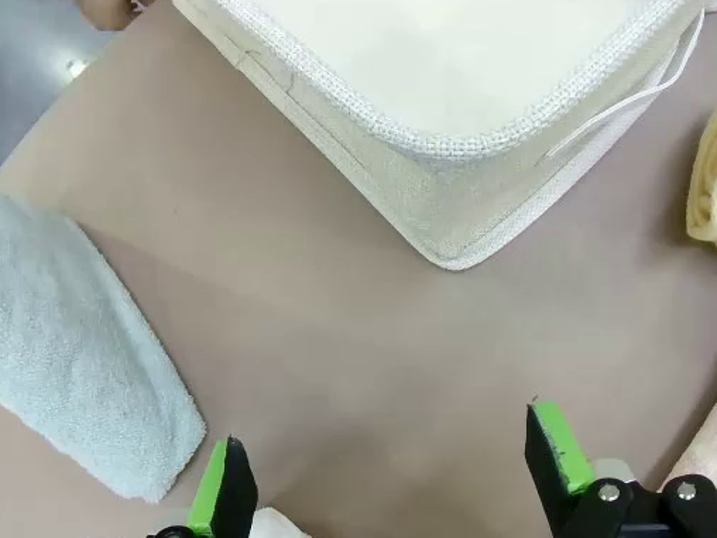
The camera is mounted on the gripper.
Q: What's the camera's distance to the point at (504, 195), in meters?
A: 0.176 m
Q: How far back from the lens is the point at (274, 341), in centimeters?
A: 25.7 cm
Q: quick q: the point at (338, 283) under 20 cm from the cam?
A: no
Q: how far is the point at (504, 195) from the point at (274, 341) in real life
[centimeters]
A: 14.0 cm
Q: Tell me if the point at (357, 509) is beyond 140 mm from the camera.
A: yes
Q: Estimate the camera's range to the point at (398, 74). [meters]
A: 0.261 m
